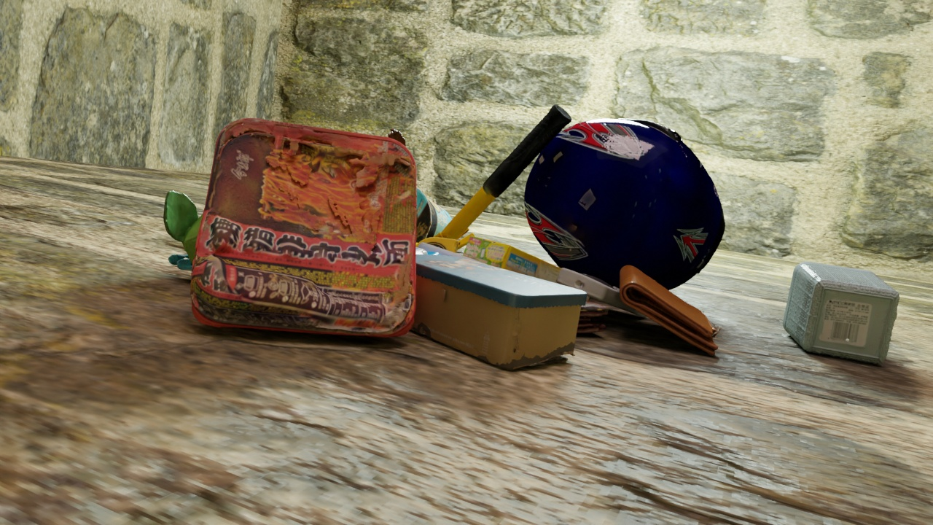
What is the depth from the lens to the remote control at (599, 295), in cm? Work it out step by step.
Edge pixels: (557, 280), (641, 314)
Actual size parallel to the image plane ~ 10.0 cm
Size in the image = sqrt((641 - 557)**2 + (314 - 280)**2) = 91 px
Focal length ~ 670 px
Depth = focal length * actual size / size in the image = 670 * 10.0 / 91 = 73.6 cm
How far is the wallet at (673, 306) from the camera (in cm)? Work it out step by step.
Edge pixels: (619, 280), (716, 346)
Actual size parallel to the image plane ~ 12.0 cm
Size in the image = sqrt((716 - 619)**2 + (346 - 280)**2) = 117 px
Depth = focal length * actual size / size in the image = 670 * 12.0 / 117 = 68.7 cm
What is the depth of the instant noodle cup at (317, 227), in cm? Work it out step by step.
Edge pixels: (199, 227), (415, 227)
Actual size parallel to the image plane ~ 17.4 cm
Size in the image = 415 - 199 = 216 px
Depth = focal length * actual size / size in the image = 670 * 17.4 / 216 = 54.0 cm
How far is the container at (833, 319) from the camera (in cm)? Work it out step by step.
Edge pixels: (787, 302), (894, 321)
Actual size parallel to the image plane ~ 12.0 cm
Size in the image = sqrt((894 - 787)**2 + (321 - 302)**2) = 109 px
Depth = focal length * actual size / size in the image = 670 * 12.0 / 109 = 73.8 cm
